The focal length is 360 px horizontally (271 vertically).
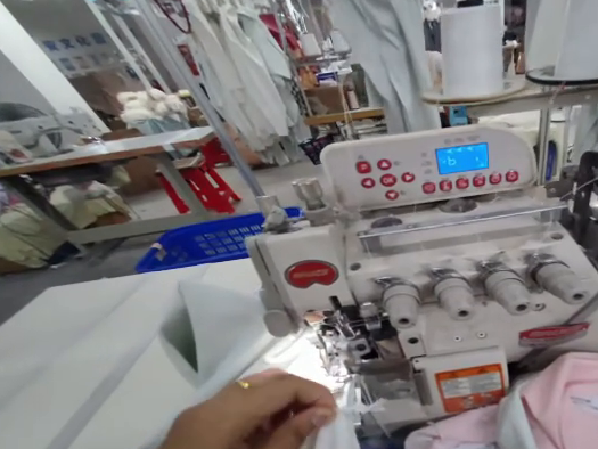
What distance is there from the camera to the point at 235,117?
9.238 feet

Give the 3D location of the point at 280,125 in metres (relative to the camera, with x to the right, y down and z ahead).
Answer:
(-0.081, -0.818, 2.599)

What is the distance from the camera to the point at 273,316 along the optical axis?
24.5 cm

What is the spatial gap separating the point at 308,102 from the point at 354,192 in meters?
1.845

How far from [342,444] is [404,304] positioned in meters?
0.122

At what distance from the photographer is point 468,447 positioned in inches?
9.01

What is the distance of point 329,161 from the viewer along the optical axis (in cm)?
28.0

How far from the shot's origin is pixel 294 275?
0.240 metres

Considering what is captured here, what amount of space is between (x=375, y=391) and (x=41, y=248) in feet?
11.734

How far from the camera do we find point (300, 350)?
0.293 meters

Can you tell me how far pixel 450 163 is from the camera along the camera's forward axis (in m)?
0.263

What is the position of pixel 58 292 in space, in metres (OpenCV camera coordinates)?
(-0.419, 0.174, 0.828)

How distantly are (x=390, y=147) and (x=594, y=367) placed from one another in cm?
26.1

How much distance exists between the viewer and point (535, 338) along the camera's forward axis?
233 millimetres

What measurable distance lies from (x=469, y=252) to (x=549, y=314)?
9.4 centimetres

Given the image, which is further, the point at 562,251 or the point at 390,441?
the point at 390,441

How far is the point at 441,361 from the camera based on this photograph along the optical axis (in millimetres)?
234

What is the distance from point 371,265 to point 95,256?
344.2 cm

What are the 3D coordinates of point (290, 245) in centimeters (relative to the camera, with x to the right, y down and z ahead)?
(-0.4, 1.7, 23.4)
